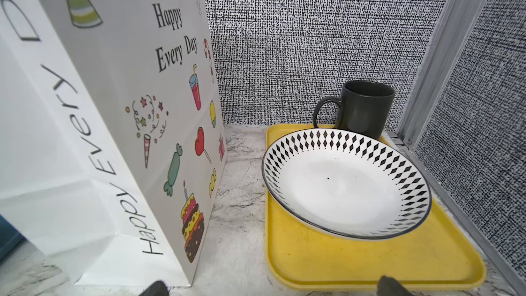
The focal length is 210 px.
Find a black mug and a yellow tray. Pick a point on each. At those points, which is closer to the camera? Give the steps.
Black mug: pixel (364, 101), depth ≈ 33.1 cm
Yellow tray: pixel (430, 258), depth ≈ 22.4 cm
Depths: 22.4 < 33.1
Closer: yellow tray
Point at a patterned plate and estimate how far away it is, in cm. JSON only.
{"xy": [345, 182], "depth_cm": 30.6}
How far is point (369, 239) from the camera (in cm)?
19.5
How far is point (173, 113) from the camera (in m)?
0.167
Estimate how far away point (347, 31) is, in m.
0.361
